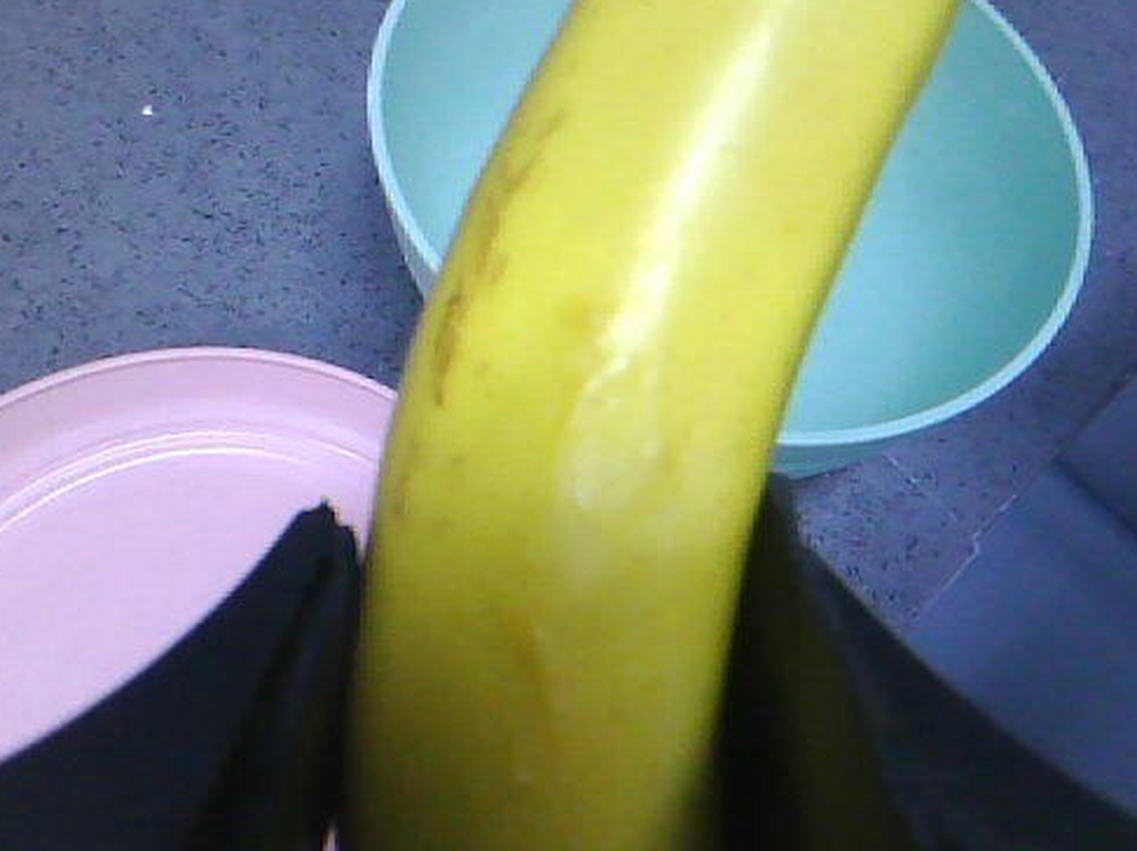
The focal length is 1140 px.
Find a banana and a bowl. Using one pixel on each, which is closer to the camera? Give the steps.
Banana: pixel (665, 204), depth ≈ 10.3 cm
Bowl: pixel (962, 274), depth ≈ 34.7 cm
Depths: 10.3 < 34.7
Closer: banana
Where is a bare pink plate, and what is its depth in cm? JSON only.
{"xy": [57, 536], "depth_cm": 31.6}
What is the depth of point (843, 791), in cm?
8.6
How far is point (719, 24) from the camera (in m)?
0.11
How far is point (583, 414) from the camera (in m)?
0.10
